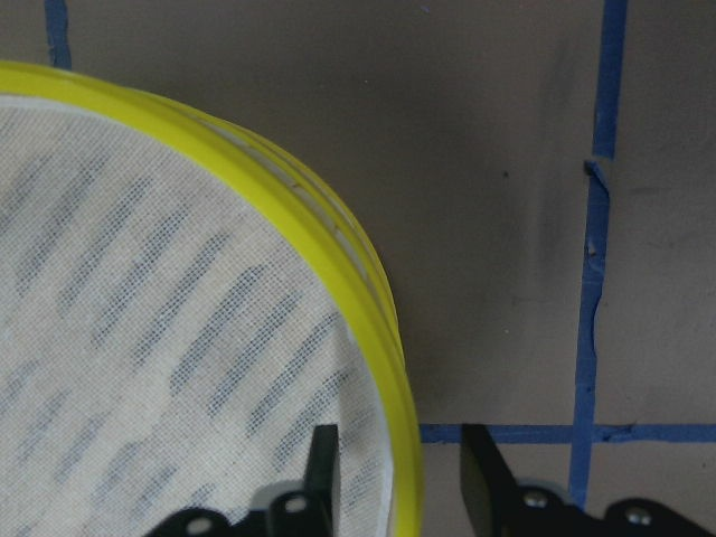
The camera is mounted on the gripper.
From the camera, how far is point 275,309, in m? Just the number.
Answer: 0.152
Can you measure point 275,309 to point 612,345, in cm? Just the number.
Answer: 17.5
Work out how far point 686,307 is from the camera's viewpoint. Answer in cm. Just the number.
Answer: 24.3
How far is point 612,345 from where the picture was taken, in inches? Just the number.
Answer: 9.7
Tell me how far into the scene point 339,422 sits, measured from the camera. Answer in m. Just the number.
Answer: 0.158
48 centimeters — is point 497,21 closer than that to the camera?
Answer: Yes
